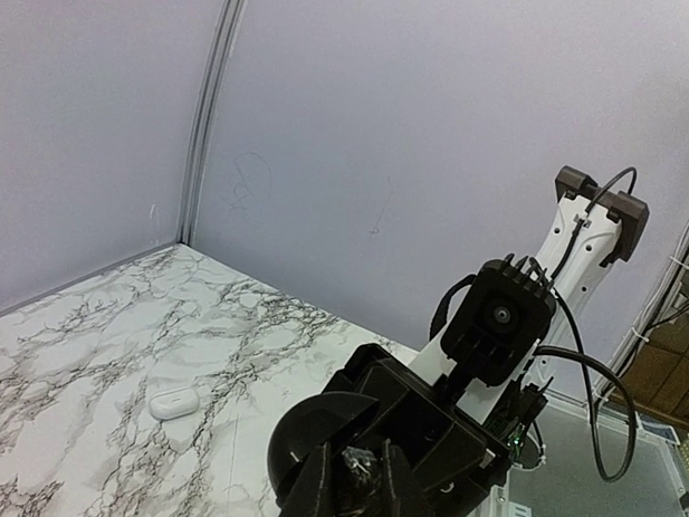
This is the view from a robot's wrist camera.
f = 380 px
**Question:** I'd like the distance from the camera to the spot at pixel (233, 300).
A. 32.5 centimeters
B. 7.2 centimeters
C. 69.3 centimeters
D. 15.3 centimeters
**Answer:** C

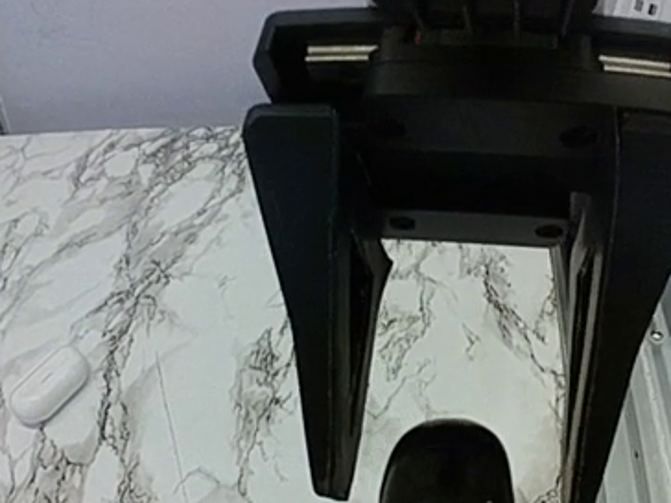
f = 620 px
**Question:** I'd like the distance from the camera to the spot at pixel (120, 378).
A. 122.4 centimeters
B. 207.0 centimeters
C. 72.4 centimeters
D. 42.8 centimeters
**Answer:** D

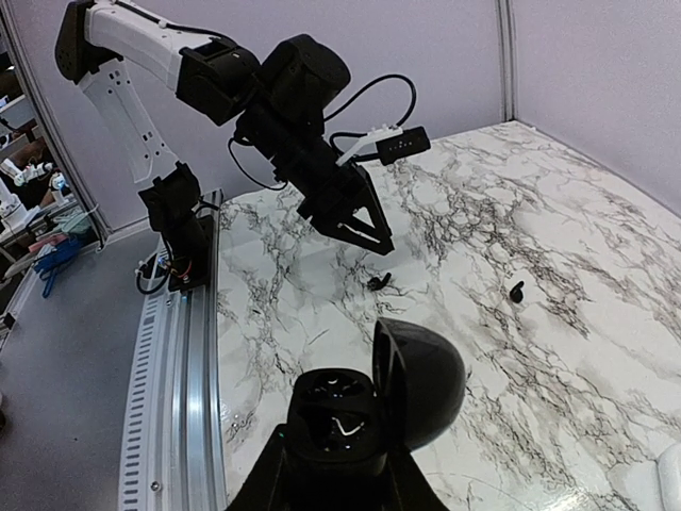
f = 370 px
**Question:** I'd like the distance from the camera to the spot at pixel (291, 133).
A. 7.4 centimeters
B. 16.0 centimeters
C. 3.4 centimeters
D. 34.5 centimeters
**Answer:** D

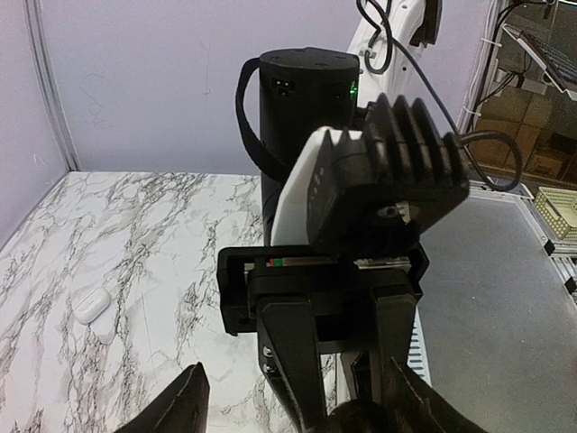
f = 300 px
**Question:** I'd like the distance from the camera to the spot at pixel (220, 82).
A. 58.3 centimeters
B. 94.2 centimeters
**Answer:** A

